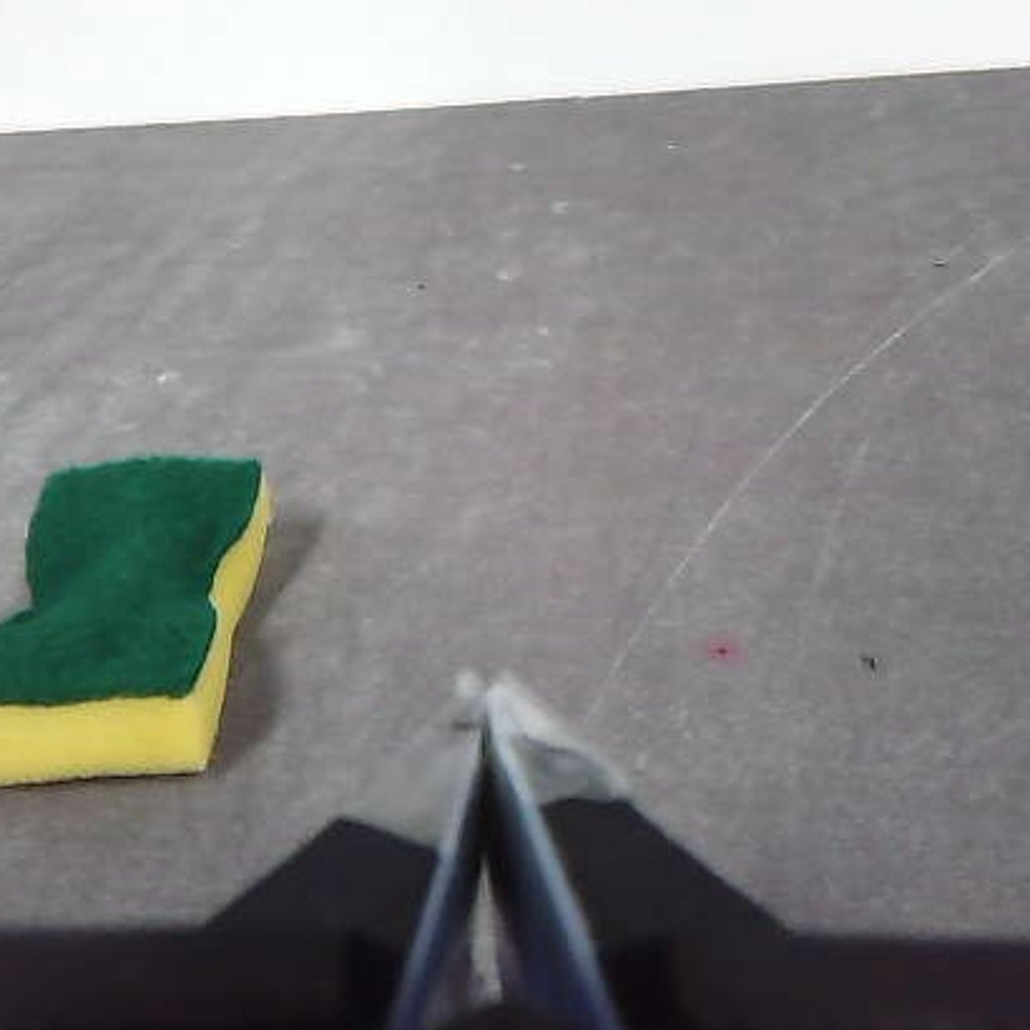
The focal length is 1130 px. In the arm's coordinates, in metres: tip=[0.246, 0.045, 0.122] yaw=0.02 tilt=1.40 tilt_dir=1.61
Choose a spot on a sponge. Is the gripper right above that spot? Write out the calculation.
Sponge: pixel (101, 679)
Where the gripper would land: below the picture
Offset right in the picture ≈ -0.096 m
Offset up in the picture ≈ 0.107 m
Picture right, in the arm's axes = (cos(yaw), sin(yaw)) = (cos(0.02), sin(0.02)) = (1.000, 0.020)
Picture up, in the arm's axes = (-sin(yaw), cos(yaw)) = (-0.020, 1.000)
Move = offset right · picture right + offset up · picture up = -0.096 · (1.000, 0.020) + 0.107 · (-0.020, 1.000) = (-0.098, 0.105) m
Target = tip + move = (0.246, 0.045) + (-0.098, 0.105) = (0.148, 0.150) m
Length of the move = √((-0.098)² + 0.105²) = 0.144 m
Lined up (within 0.02 m)? 0.144 ≥ 0.02, so no
